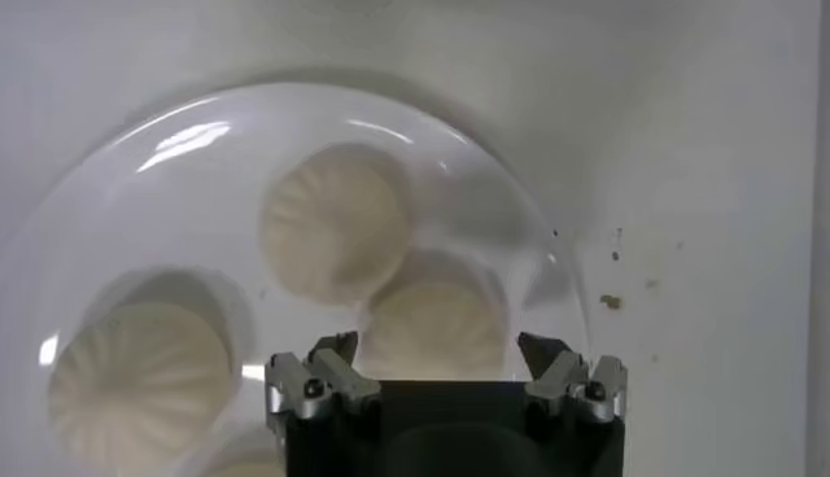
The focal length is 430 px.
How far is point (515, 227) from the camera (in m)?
0.252
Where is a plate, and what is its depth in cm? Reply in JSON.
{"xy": [139, 232], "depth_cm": 22.5}
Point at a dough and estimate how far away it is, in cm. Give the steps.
Pixel: (335, 227)
Opposite edges: (292, 171), (373, 292)
Apparent size = √((373 − 292)² + (292 − 171)²) = 146 px
Actual size ≈ 8.3 cm
Depth = focal length × actual size ÷ apparent size = 430 × 8.3 ÷ 146 = 24.4 cm
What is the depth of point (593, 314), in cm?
26.7
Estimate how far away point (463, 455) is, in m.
0.120
